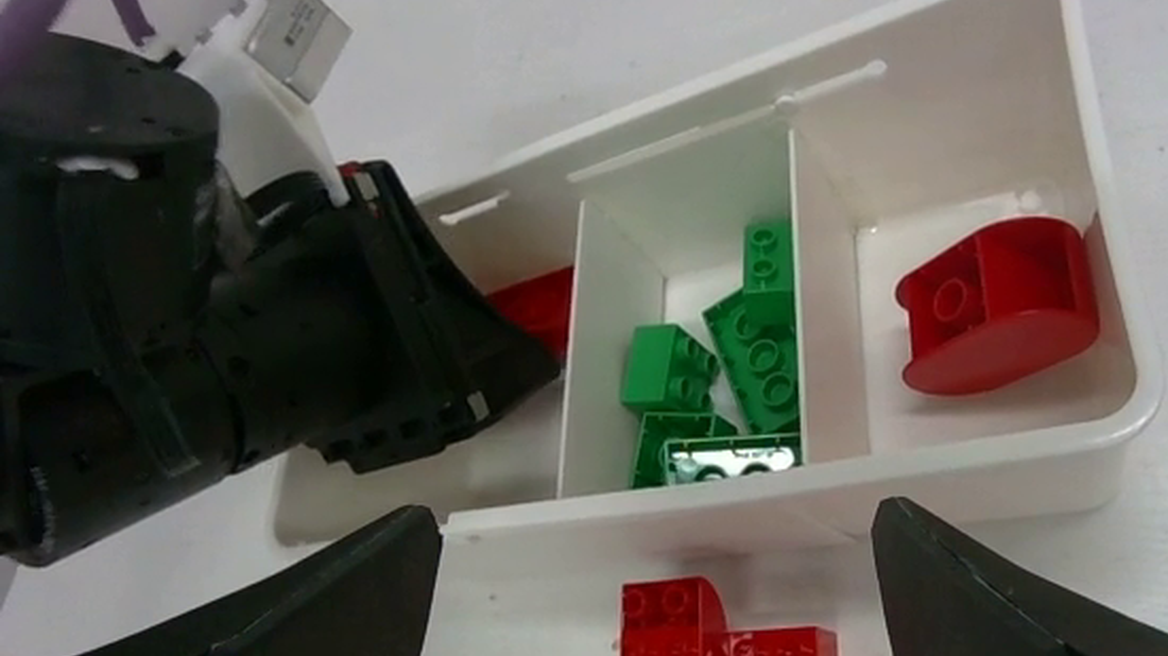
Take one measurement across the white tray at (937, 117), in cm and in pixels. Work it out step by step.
True size ≈ 15.8 cm
Opposite edges: (641, 102), (741, 550)
Size in the image = √((741 - 641)² + (550 - 102)²) = 459 px
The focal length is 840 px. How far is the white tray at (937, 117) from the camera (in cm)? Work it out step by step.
Depth = focal length × true size / size in the image = 840 × 15.8 / 459 = 28.9 cm
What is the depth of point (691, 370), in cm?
32.2
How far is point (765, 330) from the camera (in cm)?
31.8
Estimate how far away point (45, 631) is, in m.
0.553
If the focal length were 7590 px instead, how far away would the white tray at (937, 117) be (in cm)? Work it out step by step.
Depth = focal length × true size / size in the image = 7590 × 15.8 / 459 = 261.3 cm
